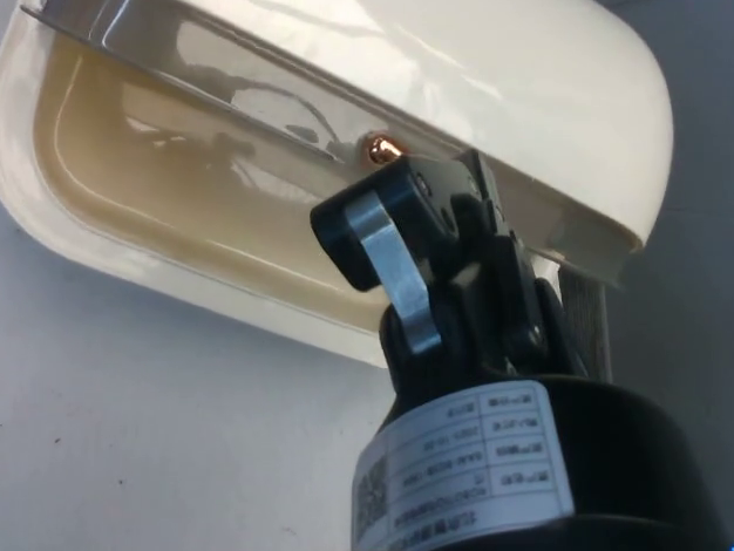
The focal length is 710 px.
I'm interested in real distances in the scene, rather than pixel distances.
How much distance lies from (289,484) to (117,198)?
270 mm

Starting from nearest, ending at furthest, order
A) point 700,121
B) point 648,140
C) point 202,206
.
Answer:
point 648,140 → point 202,206 → point 700,121

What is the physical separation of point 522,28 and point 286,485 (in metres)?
0.427

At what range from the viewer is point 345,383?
23.56 inches

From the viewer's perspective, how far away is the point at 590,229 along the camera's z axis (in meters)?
0.352

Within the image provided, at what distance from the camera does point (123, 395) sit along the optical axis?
21.27 inches

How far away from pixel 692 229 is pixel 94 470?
0.952 meters

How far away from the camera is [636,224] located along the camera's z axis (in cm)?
34.6

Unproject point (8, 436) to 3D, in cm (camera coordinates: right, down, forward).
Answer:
(-25.9, 11.7, 51.9)

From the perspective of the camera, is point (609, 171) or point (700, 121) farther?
point (700, 121)

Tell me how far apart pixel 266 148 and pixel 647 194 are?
0.285m

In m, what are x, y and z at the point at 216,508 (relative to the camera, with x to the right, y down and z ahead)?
(-0.122, 0.189, 0.579)

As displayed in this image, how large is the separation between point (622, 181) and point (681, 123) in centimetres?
88.3

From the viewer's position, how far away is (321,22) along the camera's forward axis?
28.0 centimetres

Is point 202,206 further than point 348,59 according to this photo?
Yes

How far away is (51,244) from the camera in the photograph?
1.214ft

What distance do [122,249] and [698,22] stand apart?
0.984 metres

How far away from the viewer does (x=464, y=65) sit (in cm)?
29.8

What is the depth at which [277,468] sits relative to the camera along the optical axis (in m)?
0.591

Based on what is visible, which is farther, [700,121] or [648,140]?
[700,121]

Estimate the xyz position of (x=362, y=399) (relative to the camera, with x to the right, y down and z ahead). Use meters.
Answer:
(-0.003, 0.106, 0.606)

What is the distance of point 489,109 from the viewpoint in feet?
0.996

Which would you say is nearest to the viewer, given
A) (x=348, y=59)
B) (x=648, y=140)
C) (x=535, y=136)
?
(x=348, y=59)
